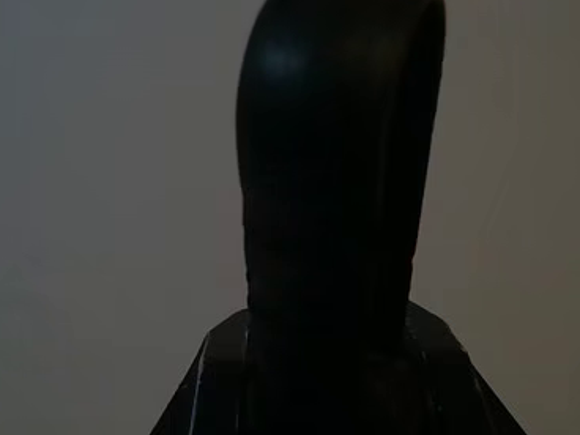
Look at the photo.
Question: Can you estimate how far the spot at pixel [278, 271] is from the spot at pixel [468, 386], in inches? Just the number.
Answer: 1.2

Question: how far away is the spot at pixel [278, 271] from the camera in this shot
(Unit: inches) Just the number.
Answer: 2.6

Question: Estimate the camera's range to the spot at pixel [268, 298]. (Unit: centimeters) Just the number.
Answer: 6.9

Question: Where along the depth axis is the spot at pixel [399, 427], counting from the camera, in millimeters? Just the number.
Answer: 74

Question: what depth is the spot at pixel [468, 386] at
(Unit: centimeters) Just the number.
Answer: 7.8

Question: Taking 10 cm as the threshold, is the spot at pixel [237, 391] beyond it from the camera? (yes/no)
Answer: no

